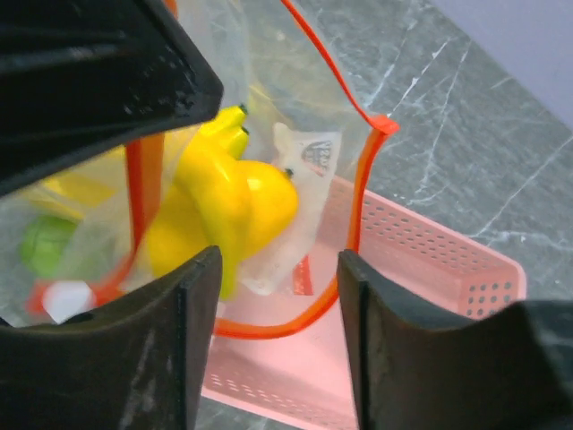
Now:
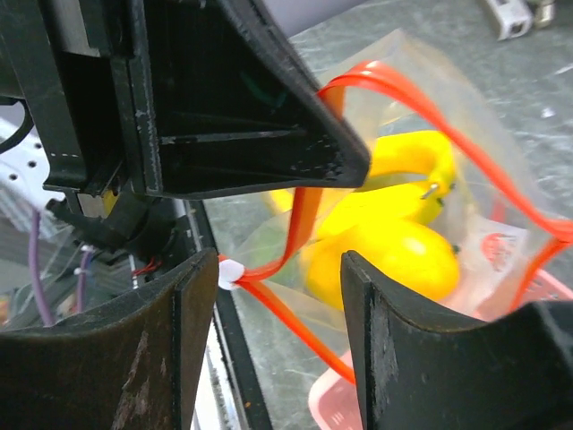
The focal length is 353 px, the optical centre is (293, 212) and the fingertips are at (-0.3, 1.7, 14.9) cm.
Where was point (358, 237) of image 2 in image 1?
[195, 190]
